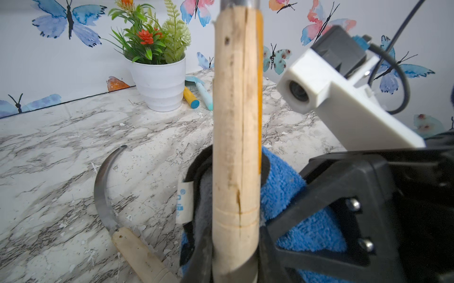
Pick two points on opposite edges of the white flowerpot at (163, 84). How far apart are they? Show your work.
Actual size: about 10.4 cm
Edge pixels: (137, 88), (184, 82)
Apparent size = sqrt((184 - 137)^2 + (88 - 82)^2) = 47 px
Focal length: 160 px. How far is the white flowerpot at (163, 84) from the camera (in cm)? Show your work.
Depth = focal length * actual size / apparent size = 160 * 10.4 / 47 = 35.4 cm
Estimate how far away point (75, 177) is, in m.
0.261
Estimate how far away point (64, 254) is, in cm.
19.4
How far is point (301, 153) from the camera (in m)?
0.364
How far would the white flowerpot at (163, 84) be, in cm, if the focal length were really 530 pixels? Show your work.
Depth = focal length * actual size / apparent size = 530 * 10.4 / 47 = 117.3 cm
